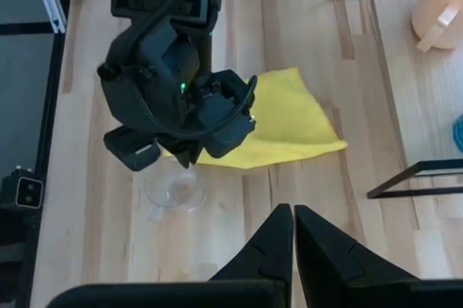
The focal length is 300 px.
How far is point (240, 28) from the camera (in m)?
0.57
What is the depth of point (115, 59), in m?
0.21
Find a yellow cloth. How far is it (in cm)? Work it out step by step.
Position in the image: (294, 135)
Edges: (259, 76), (274, 163)
Size in the image = √((274 − 259)² + (163 − 76)²) = 88 px
Actual size ≈ 15.6 cm
Distance from the camera = focal length × actual size ÷ size in the image = 300 × 15.6 ÷ 88 = 53.2 cm
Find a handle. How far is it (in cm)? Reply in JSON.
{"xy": [448, 15], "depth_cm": 32.5}
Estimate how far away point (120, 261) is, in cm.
44.9
